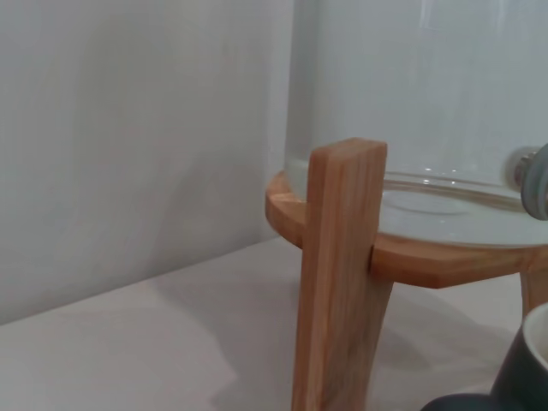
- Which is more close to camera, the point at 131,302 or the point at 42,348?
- The point at 42,348.
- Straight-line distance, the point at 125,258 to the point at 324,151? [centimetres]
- 25cm.
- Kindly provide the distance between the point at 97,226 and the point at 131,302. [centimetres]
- 6cm.
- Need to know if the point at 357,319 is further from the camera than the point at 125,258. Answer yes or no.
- No.
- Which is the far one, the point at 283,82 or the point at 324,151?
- The point at 283,82.
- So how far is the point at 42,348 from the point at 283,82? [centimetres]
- 27cm.
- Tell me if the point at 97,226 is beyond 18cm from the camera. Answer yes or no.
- Yes.
